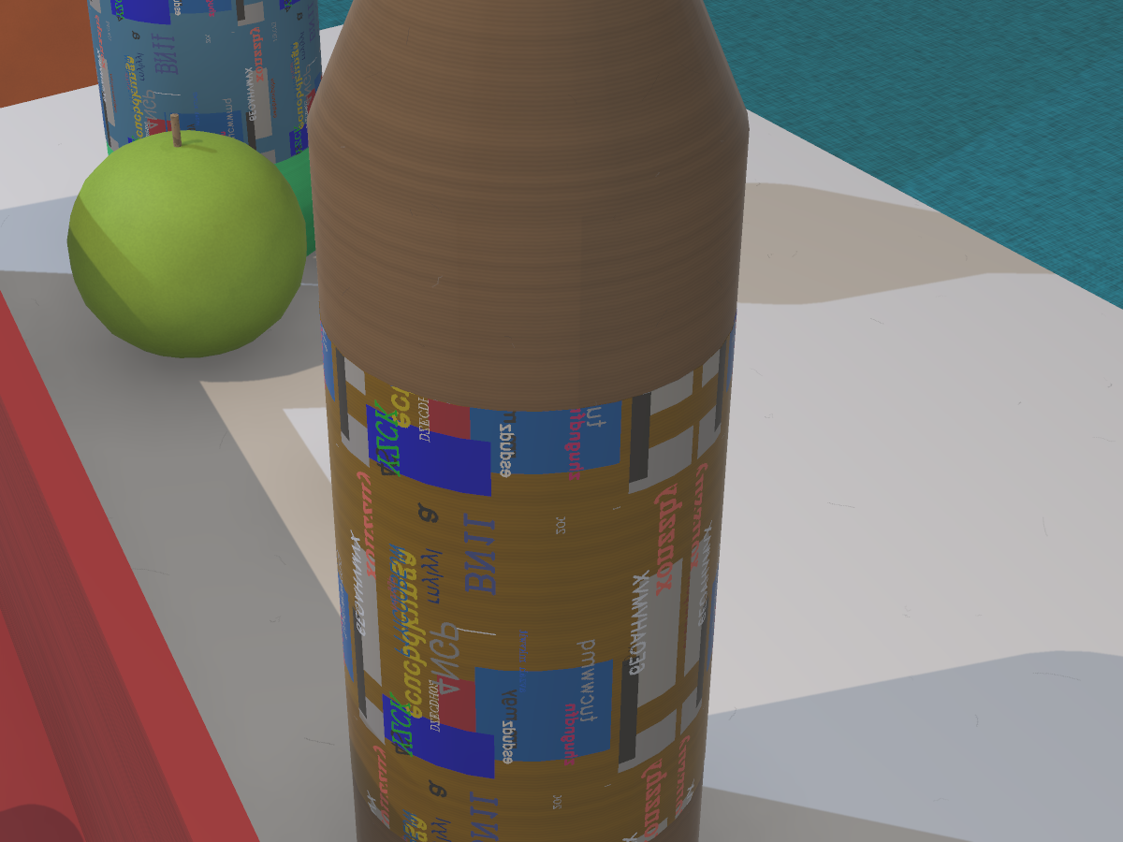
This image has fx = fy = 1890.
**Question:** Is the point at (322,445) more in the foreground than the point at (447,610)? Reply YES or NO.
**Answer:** NO

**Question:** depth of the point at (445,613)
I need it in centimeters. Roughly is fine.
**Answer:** 34 centimetres

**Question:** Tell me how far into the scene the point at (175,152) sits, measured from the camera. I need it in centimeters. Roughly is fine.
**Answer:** 58 centimetres

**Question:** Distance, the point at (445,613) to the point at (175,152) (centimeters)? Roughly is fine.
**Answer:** 28 centimetres

